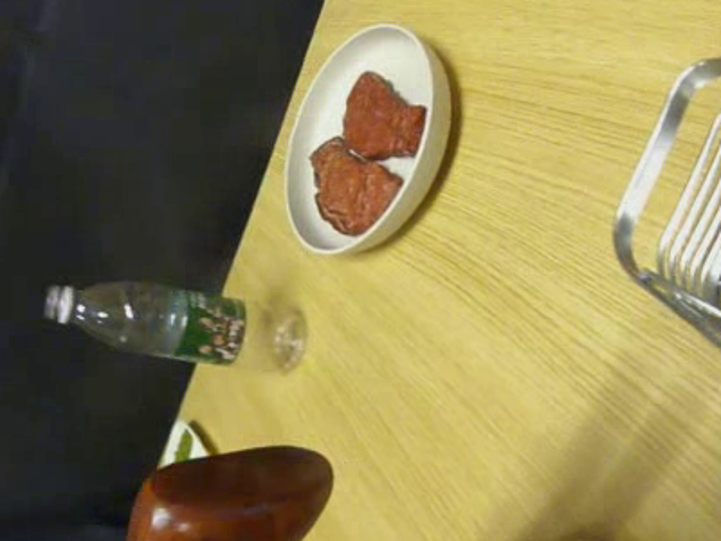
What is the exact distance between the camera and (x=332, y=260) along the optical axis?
504 mm

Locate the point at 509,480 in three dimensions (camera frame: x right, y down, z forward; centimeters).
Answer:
(8.9, 12.5, 29.3)

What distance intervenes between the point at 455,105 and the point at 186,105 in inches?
12.43

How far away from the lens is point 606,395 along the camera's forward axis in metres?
0.26

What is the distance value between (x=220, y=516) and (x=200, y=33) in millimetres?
590

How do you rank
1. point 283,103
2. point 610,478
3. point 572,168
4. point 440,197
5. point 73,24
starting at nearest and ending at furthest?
point 610,478 → point 572,168 → point 440,197 → point 73,24 → point 283,103

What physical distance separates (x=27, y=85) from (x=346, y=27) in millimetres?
330

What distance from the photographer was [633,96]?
0.27 m

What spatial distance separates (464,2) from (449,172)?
0.15 meters

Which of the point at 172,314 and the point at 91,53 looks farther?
the point at 91,53

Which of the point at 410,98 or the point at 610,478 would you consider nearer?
the point at 610,478

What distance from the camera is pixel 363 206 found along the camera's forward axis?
0.45 meters

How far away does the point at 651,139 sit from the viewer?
0.25 m

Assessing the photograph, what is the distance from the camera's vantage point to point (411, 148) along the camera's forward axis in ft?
1.32

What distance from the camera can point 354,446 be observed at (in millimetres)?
417

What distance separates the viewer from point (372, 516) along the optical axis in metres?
0.38

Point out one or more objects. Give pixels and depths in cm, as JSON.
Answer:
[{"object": "wooden table", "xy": [550, 377], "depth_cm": 29.1}, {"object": "plastic bottle", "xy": [172, 320], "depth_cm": 41.4}]

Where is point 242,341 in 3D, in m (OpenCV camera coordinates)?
(-0.093, 0.064, 0.448)
